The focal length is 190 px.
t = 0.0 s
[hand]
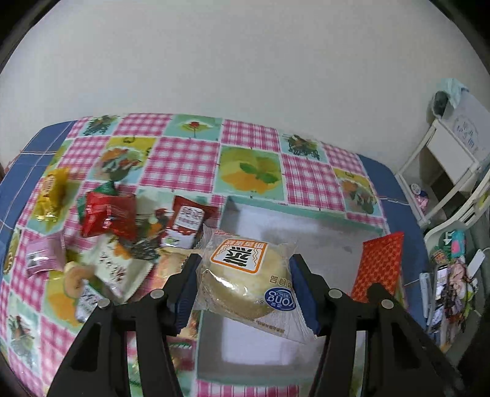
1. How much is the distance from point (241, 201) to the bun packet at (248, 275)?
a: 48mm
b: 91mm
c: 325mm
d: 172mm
d: 172mm
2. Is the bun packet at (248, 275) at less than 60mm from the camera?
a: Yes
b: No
b: No
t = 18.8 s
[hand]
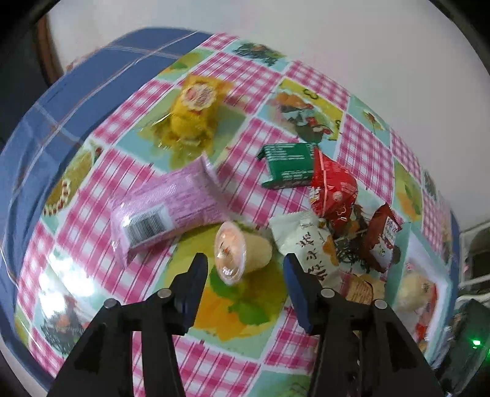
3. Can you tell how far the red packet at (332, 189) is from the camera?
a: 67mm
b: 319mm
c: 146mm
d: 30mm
c: 146mm
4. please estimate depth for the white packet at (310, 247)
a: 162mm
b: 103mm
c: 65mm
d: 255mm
a: 162mm
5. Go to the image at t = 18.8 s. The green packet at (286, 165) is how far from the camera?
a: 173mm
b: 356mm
a: 173mm
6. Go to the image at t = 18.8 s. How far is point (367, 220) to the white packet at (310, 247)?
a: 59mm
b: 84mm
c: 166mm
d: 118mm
d: 118mm
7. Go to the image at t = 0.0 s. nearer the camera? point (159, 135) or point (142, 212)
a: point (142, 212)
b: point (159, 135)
a: point (142, 212)
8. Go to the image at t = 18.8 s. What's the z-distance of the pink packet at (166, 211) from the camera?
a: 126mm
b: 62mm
a: 126mm
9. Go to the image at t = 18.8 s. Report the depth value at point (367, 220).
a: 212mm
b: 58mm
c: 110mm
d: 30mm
a: 212mm
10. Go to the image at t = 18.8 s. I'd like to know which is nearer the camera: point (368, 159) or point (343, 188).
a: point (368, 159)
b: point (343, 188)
b: point (343, 188)
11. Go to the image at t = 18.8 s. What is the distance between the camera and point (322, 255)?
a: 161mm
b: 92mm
a: 161mm
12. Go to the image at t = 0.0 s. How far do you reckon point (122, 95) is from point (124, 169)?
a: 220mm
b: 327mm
a: 220mm
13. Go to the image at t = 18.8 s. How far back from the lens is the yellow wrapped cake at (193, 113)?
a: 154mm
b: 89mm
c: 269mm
a: 154mm
